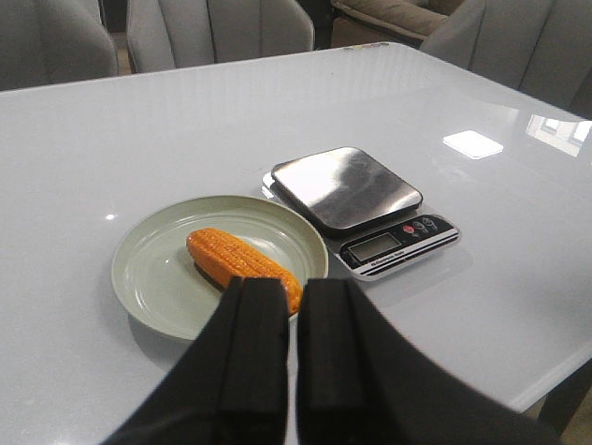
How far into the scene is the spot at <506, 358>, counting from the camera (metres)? About 0.402m.
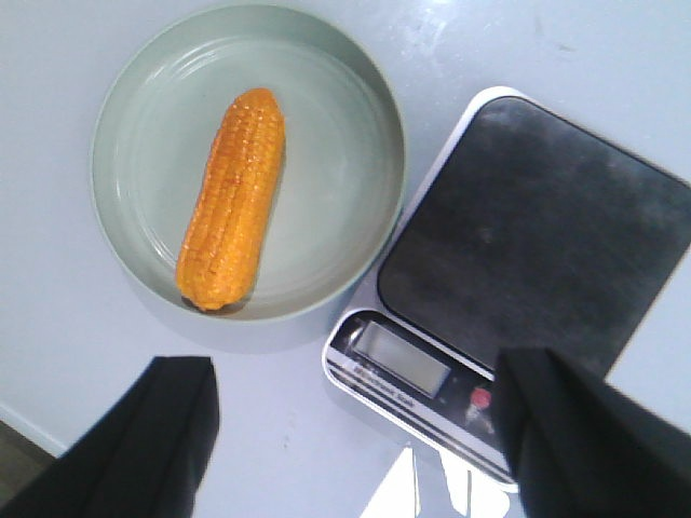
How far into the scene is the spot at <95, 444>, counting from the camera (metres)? About 0.084m.
